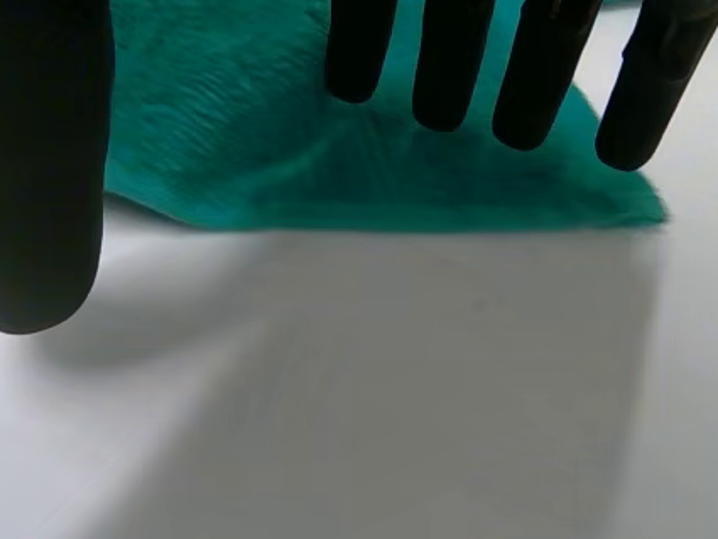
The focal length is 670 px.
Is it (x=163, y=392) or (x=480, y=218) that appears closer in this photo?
(x=163, y=392)

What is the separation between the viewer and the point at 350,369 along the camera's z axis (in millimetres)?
121

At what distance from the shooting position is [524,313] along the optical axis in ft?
0.45

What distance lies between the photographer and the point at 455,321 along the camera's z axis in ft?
0.43

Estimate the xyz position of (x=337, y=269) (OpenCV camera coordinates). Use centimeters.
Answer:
(-0.5, 0.0, 13.8)

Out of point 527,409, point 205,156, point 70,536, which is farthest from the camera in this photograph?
point 205,156

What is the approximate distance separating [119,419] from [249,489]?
2.4cm

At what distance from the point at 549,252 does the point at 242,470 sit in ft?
0.28

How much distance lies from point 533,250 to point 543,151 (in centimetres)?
4.3

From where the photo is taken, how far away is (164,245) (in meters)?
0.14

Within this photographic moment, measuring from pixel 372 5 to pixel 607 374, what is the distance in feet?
0.29

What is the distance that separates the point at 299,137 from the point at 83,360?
7.7cm

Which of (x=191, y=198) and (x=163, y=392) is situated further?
(x=191, y=198)

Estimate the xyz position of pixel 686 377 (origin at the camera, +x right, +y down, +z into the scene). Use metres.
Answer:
(0.065, 0.022, 0.132)

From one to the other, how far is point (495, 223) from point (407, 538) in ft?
0.26

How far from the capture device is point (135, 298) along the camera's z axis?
0.12m

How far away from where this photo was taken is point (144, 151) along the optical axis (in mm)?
149

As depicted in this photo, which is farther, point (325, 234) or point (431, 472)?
point (325, 234)

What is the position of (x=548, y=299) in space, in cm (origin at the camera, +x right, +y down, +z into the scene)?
(4.0, 0.6, 14.1)

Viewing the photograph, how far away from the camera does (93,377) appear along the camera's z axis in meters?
0.11

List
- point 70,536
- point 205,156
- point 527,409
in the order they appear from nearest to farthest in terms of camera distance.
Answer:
1. point 70,536
2. point 527,409
3. point 205,156

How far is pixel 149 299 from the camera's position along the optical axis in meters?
0.12

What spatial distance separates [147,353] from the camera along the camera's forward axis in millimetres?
116
